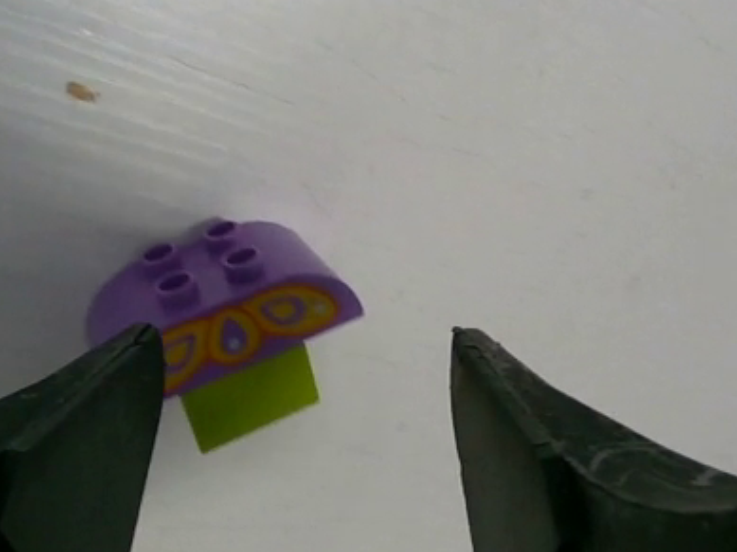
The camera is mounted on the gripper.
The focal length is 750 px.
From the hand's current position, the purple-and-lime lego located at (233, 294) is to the left.
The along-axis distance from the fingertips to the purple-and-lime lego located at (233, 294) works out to 0.6 inches.
